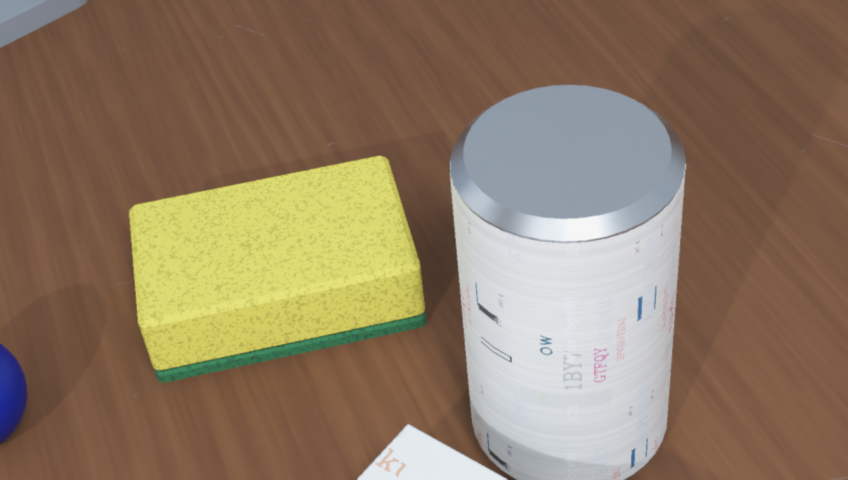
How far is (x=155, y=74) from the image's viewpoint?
624 millimetres

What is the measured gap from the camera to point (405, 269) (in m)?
0.474

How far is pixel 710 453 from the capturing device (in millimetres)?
445

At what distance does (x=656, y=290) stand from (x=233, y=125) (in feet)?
0.874

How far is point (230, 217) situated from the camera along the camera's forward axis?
0.500 metres

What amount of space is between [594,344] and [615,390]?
0.024 meters

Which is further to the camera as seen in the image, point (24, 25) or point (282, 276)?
point (24, 25)

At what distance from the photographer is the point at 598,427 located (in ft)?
1.347

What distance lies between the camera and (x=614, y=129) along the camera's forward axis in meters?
0.380

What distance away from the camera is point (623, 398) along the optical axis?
0.405 m

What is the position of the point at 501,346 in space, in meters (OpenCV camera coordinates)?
(0.023, 0.031, 0.396)

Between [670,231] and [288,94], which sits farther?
[288,94]

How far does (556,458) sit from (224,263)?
0.466 feet

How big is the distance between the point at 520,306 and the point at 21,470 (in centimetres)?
19.7

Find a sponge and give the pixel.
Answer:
[274, 268]

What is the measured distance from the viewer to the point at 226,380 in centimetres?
48.5

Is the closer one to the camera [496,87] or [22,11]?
[496,87]

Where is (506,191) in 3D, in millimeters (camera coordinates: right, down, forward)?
(22, -13, 365)
